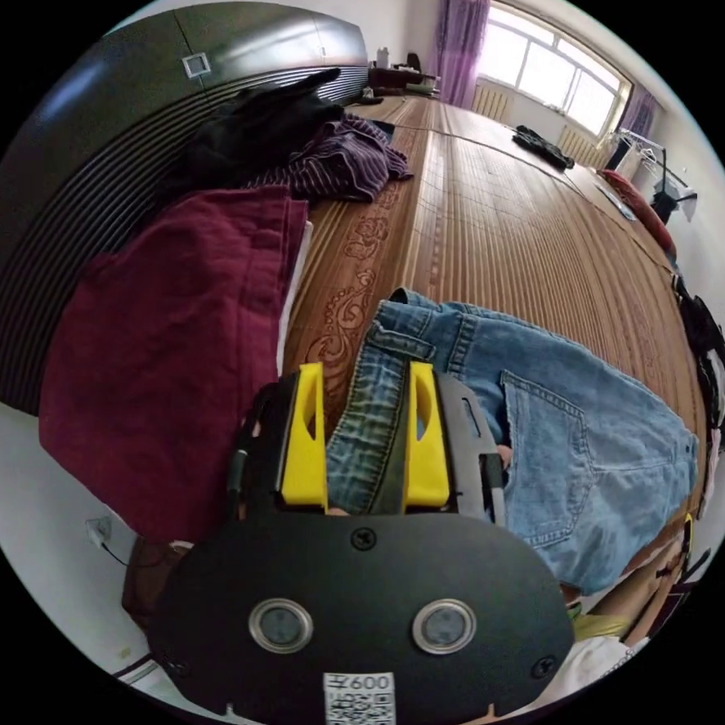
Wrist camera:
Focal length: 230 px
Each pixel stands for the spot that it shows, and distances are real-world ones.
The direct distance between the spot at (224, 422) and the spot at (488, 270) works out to 47.4 cm.
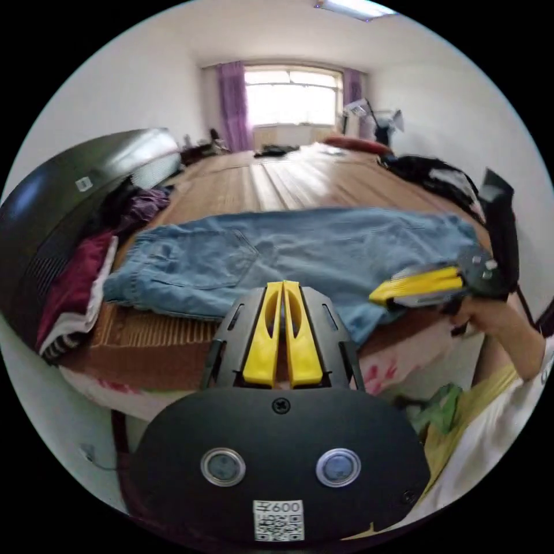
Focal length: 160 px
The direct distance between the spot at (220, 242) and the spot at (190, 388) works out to 39.0 cm.
